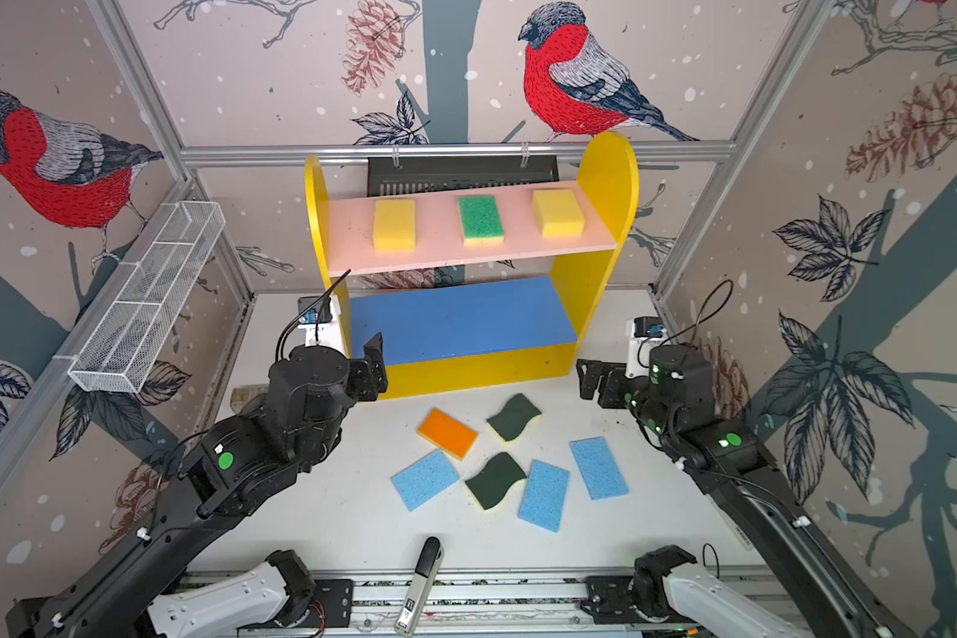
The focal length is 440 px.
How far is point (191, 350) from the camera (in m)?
1.011
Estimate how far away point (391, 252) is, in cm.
72.8
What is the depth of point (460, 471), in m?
0.898
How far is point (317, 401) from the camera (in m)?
0.409
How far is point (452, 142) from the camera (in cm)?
96.0
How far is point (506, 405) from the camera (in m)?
0.980
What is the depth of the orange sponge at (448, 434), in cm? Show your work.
Endpoints: (423, 420), (472, 449)
True span ~ 12.3 cm
Apparent span = sqrt((472 - 423)**2 + (449 - 420)**2) = 57 px
Distance from the camera = focal length * true span / apparent span = 440 * 12.3 / 57 = 94.9 cm
